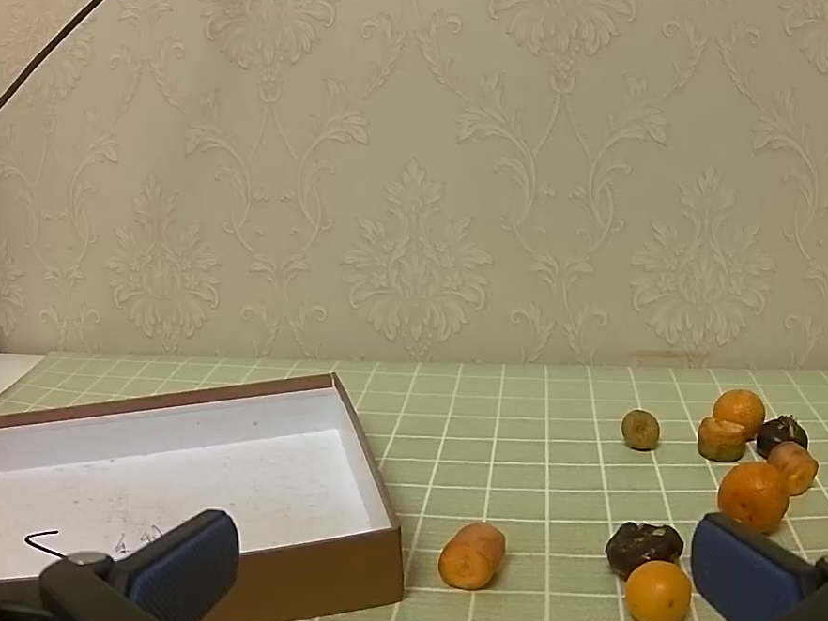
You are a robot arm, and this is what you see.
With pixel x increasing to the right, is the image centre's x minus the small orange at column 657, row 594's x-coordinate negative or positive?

Negative.

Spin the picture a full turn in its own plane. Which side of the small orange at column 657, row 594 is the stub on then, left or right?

Left.

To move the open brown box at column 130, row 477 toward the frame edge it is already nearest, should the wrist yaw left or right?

Right.

